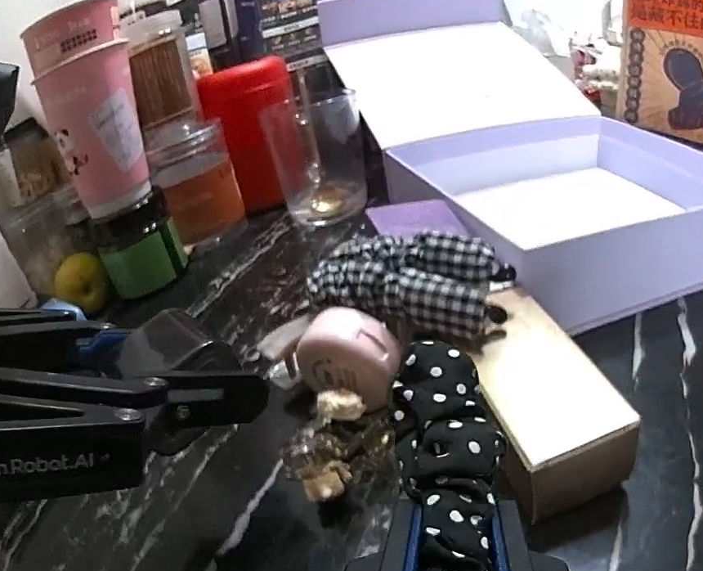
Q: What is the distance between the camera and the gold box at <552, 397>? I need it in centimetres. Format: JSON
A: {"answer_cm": 16.6}
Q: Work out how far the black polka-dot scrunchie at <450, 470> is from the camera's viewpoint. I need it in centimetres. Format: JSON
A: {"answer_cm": 10.8}
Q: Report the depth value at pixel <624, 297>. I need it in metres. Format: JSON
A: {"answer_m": 0.247}
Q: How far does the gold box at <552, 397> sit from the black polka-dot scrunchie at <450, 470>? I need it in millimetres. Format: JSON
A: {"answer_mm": 76}
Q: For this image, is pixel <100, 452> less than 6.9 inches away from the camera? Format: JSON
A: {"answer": true}
